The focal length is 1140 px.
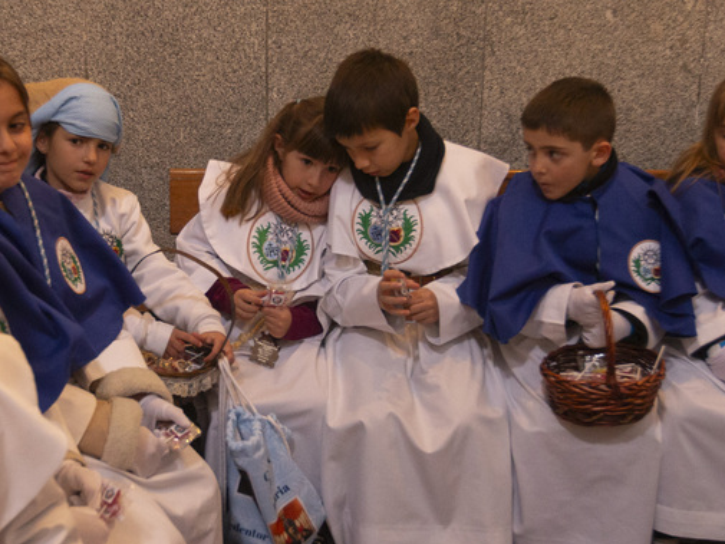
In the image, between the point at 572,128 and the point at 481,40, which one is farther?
the point at 481,40

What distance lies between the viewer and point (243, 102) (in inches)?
151

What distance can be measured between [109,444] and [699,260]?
175 cm

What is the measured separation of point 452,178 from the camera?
3.39 meters

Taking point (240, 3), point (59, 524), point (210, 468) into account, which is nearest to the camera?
point (59, 524)

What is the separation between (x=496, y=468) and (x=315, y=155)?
1.03 meters

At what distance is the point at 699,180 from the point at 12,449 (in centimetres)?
227

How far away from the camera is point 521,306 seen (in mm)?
3162

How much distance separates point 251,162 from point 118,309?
0.74 m

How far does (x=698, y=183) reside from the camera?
3.42 metres

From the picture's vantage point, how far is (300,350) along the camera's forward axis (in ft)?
10.9

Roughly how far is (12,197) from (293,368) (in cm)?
96

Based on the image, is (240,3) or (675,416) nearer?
(675,416)

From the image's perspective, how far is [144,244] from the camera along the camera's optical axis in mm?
3367

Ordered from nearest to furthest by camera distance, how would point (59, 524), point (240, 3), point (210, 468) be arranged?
1. point (59, 524)
2. point (210, 468)
3. point (240, 3)

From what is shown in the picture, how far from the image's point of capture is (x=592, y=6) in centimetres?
381

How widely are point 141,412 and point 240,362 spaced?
65 centimetres

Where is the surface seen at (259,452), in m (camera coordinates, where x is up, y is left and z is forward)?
(-0.47, 0.27, 2.94)

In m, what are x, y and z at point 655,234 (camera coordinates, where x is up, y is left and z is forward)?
(0.10, -0.81, 3.24)

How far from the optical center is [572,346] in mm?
3118

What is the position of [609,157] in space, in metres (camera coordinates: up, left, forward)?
(0.32, -0.69, 3.27)

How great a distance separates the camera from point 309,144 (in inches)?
131

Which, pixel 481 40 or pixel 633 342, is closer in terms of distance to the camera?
pixel 633 342
